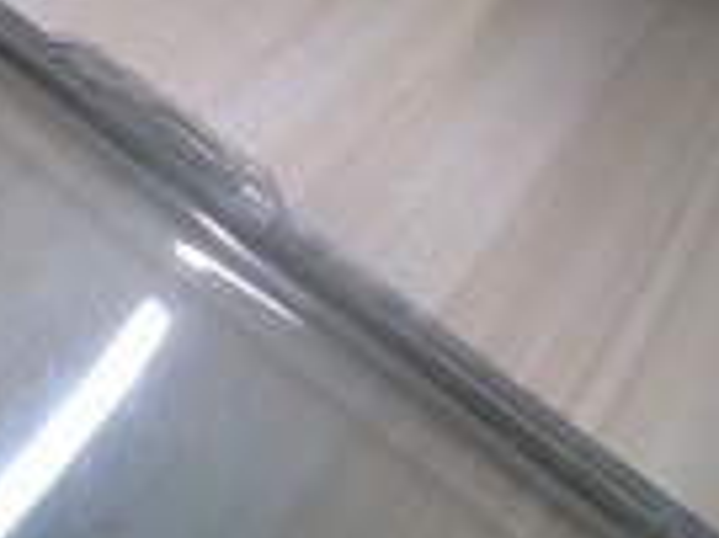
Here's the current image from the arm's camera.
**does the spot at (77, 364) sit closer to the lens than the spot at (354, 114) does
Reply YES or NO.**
YES

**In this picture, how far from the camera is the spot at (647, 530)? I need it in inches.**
6.0 in

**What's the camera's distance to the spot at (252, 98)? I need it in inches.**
6.9 in

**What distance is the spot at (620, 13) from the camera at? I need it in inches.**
8.0 in

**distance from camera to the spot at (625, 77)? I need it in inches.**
7.7 in

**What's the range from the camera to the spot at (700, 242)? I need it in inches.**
7.2 in

